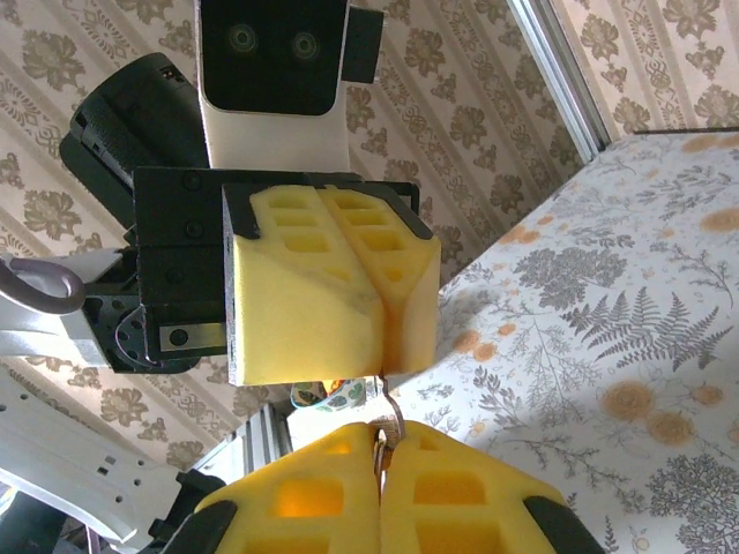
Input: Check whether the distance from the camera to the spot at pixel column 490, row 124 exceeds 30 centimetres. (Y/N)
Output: Y
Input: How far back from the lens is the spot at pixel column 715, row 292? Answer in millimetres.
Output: 409 millimetres
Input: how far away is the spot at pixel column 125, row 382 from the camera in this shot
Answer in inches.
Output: 26.9 inches
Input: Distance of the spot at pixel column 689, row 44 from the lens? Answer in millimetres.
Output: 558 millimetres
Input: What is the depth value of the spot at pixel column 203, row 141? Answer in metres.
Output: 0.202 metres
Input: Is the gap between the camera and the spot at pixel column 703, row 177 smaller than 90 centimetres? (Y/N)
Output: Y
